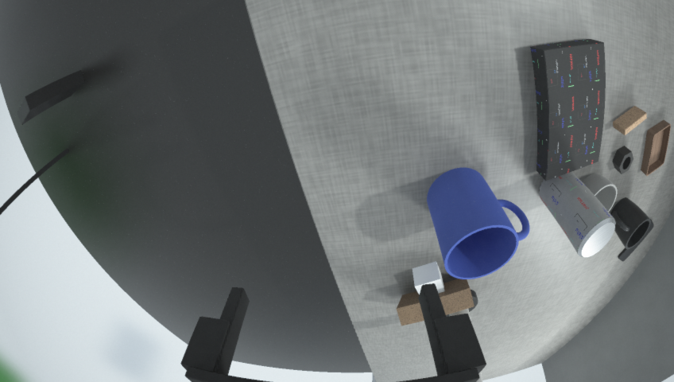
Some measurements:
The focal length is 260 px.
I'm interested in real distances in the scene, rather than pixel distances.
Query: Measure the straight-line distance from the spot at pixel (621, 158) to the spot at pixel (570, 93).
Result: 0.203 m
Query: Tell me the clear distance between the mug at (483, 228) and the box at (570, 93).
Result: 0.055 m
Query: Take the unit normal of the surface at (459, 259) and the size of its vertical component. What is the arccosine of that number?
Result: 90 degrees
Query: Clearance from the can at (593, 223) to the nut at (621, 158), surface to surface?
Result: 0.109 m
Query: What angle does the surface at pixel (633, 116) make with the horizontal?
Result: 89 degrees
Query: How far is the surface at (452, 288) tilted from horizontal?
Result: 49 degrees
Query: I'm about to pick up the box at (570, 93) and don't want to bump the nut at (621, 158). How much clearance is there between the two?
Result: 0.082 m
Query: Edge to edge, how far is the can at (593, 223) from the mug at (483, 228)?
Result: 0.056 m
